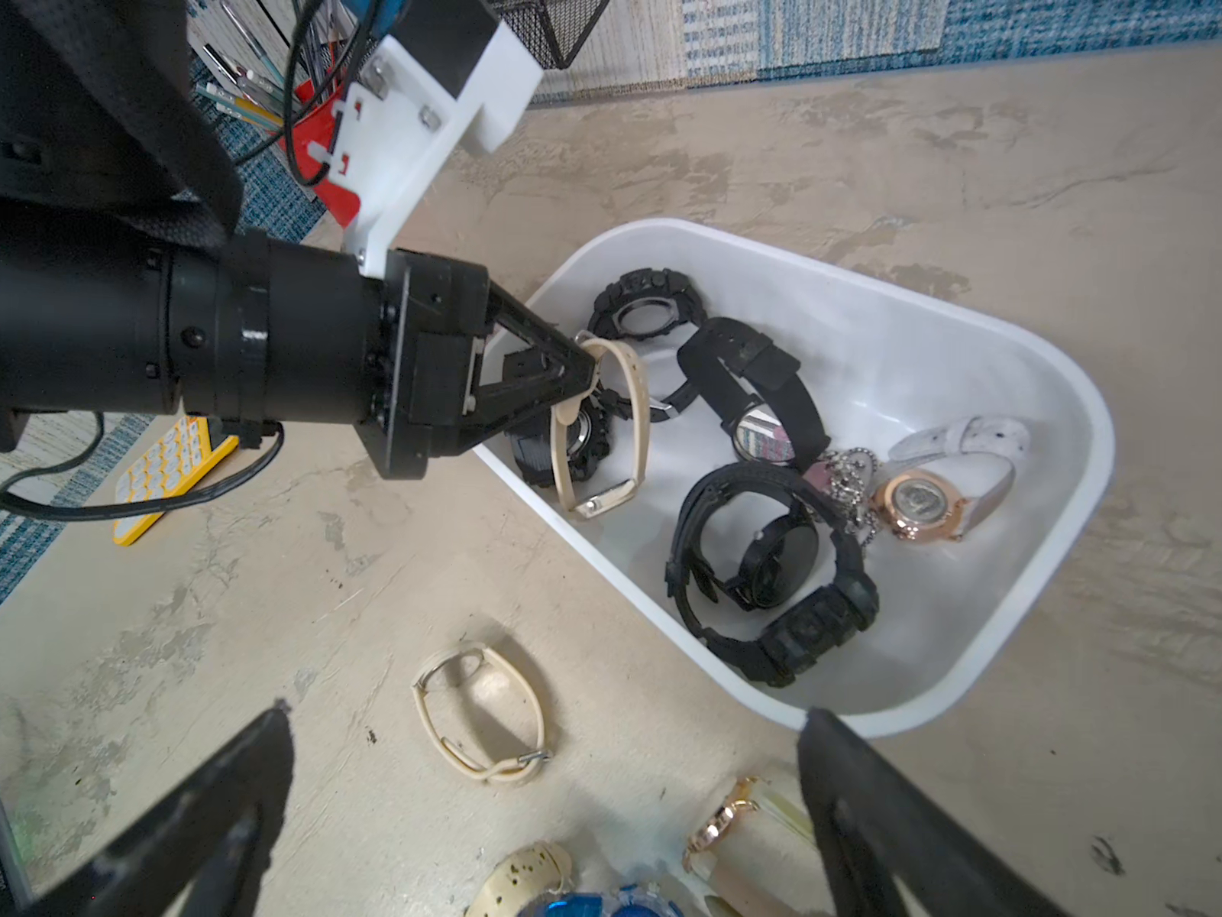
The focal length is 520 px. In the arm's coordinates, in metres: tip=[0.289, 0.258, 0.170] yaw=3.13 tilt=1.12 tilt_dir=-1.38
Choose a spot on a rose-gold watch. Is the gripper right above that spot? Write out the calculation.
Rose-gold watch: at (726, 826)
Where the gripper would land: (688, 803)
Gap right in the picture: about 0.015 m
Gap up in the picture: about -0.007 m
Picture right, in the arm's axes = (cos(yaw), sin(yaw)) = (cos(3.13), sin(3.13)) = (-1.000, 0.012)
Picture up, in the arm's axes = (-sin(yaw), cos(yaw)) = (-0.012, -1.000)
Move = gap right * picture right + gap up * picture up = 0.015 * (-1.000, 0.012) + (-0.007) * (-0.012, -1.000) = (-0.015, 0.007) m
New position = tip + move = (0.289, 0.258) + (-0.015, 0.007) = (0.274, 0.265) m
Length of the move = sqrt((-0.015)^2 + 0.007^2) = 0.017 m
Lined up (within 0.02 m)? 0.017 < 0.02, so yes
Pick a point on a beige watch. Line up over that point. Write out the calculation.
Beige watch: at (561, 460)
Where the gripper would land: (688, 803)
Gap right in the picture: about -0.035 m
Gap up in the picture: about 0.136 m
Picture right, in the arm's axes = (cos(yaw), sin(yaw)) = (cos(3.13), sin(3.13)) = (-1.000, 0.012)
Picture up, in the arm's axes = (-sin(yaw), cos(yaw)) = (-0.012, -1.000)
Move = gap right * picture right + gap up * picture up = -0.035 * (-1.000, 0.012) + 0.136 * (-0.012, -1.000) = (0.033, -0.136) m
New position = tip + move = (0.289, 0.258) + (0.033, -0.136) = (0.322, 0.122) m
Length of the move = sqrt(0.033^2 + (-0.136)^2) = 0.140 m
Lined up to begin with (within 0.02 m)? 0.140 >= 0.02, so no
